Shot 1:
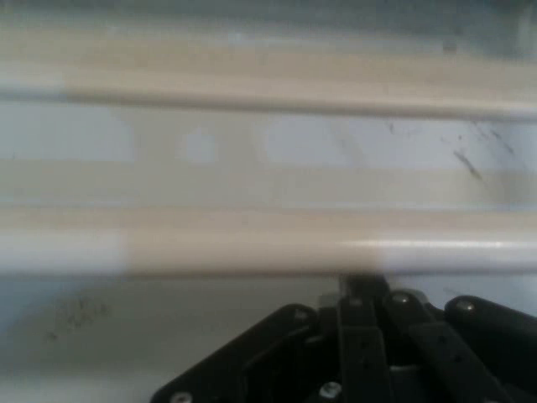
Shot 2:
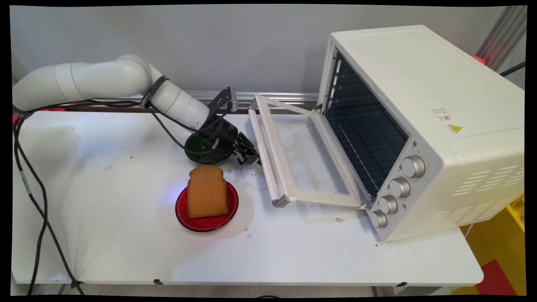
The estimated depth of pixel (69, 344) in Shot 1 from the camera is 22 cm.
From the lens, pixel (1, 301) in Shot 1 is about 22 cm away.
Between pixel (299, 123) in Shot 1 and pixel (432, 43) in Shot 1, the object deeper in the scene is pixel (432, 43) in Shot 1.
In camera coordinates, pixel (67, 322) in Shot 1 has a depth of 22 cm.
